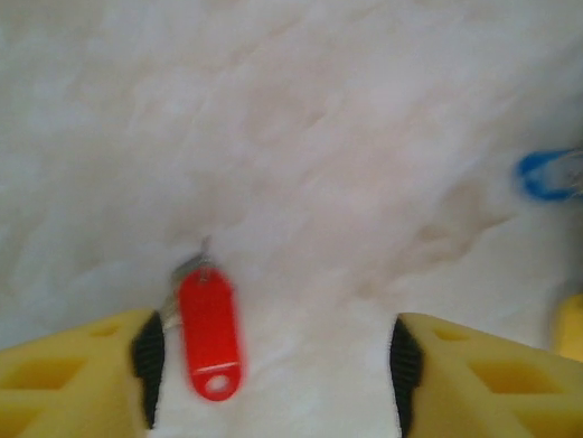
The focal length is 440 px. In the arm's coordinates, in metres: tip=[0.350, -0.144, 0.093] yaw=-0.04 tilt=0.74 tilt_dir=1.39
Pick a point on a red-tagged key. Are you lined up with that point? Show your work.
Red-tagged key: at (207, 306)
Spot straight below the gripper: (250, 317)
Error right in the image ~ -0.016 m
Error up in the image ~ 0.004 m
Image right, in the arm's axes = (cos(yaw), sin(yaw)) = (cos(-0.04), sin(-0.04)) = (0.999, -0.040)
Image up, in the arm's axes = (-sin(yaw), cos(yaw)) = (0.040, 0.999)
Move = error right * image right + error up * image up = -0.016 * (0.999, -0.040) + 0.004 * (0.040, 0.999) = (-0.016, 0.005) m
Goal = tip + move = (0.350, -0.144) + (-0.016, 0.005) = (0.334, -0.139) m
Distance to move = sqrt((-0.016)**2 + 0.005**2) = 0.017 m
Lined up (within 0.02 m)? 0.017 < 0.02, so yes
